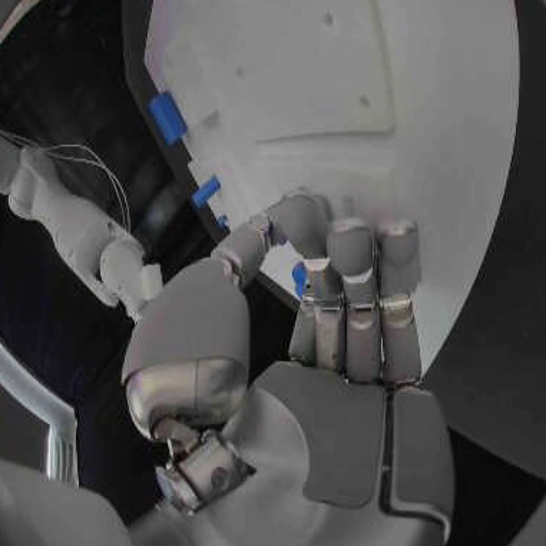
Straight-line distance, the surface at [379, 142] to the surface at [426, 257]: 6.2cm.
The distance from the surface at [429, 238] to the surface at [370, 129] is 5.9cm.
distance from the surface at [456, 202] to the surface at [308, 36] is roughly 9.1cm
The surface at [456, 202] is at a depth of 6.3cm.
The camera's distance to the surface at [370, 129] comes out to 6.8cm.
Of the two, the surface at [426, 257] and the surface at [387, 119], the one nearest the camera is the surface at [387, 119].
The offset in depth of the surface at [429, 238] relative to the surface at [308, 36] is 2.7cm.
